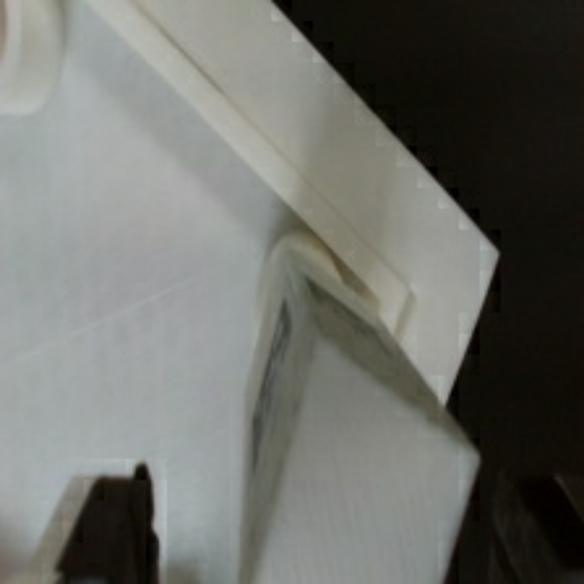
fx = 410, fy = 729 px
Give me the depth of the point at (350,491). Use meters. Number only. 0.069
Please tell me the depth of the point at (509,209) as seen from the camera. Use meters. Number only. 0.160
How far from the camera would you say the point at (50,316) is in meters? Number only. 0.157
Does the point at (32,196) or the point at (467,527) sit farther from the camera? point at (467,527)
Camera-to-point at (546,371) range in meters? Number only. 0.169
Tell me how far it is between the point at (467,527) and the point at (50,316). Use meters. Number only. 0.175
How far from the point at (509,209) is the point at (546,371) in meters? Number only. 0.042
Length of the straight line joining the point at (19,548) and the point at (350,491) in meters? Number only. 0.163
